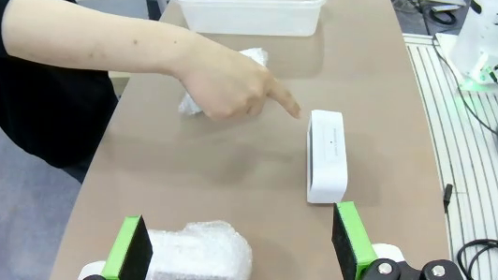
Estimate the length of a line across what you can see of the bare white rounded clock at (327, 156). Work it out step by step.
Actual span ~ 13.9 cm
Edges: (327, 110), (327, 203)
Span in pixels = 203 - 110 = 93 px
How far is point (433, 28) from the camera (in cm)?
205.2
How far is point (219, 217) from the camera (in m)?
0.488
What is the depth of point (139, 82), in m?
0.687
